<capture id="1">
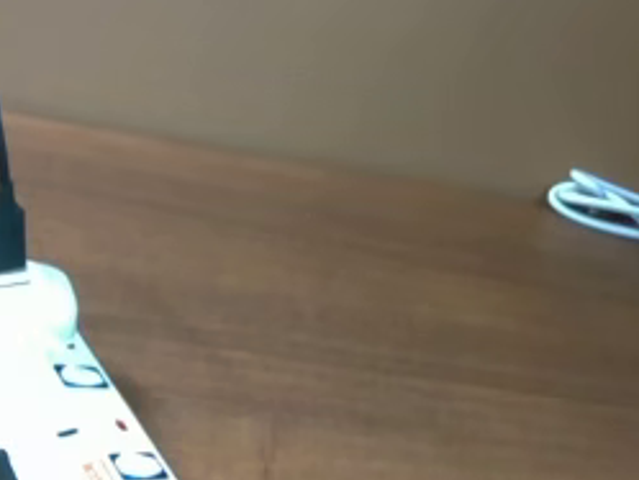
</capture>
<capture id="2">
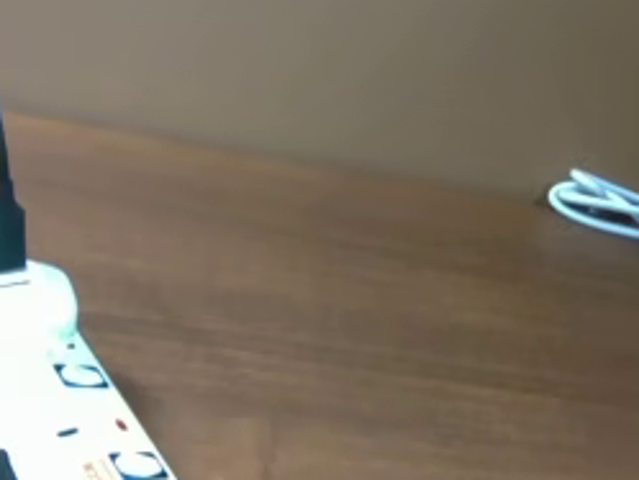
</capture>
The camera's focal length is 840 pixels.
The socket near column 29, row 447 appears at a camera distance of 31.3 cm.
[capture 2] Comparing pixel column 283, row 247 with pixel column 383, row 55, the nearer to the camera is pixel column 283, row 247.
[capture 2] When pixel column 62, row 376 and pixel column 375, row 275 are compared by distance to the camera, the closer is pixel column 62, row 376.
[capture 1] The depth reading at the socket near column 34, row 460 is 30.9 cm.
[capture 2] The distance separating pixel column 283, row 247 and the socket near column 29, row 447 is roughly 24.0 cm.
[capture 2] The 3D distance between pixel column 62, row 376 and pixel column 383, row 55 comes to 37.0 cm.
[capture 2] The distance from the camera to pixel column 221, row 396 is 39.6 cm.
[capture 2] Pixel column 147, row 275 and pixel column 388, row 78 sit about 26.4 cm from each other.
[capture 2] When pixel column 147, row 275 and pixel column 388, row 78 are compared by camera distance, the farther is pixel column 388, row 78.
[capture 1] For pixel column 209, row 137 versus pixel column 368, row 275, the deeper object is pixel column 209, row 137.
